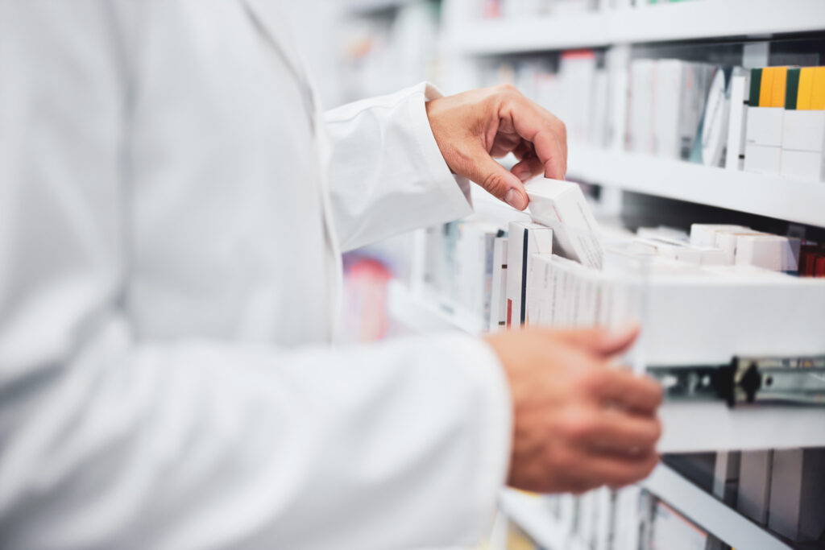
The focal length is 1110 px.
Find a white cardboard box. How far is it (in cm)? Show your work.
Location: (521, 265)
Edges: (511, 325), (531, 222)
Span in the image = √((531 - 511)² + (325 - 222)²) = 105 px
Physical span ≈ 10.0 cm
Depth = focal length · physical span / span in the image = 1110 · 10.0 / 105 = 105.7 cm
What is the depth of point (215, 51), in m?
0.85
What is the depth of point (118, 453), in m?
0.75
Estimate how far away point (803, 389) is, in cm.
95.0
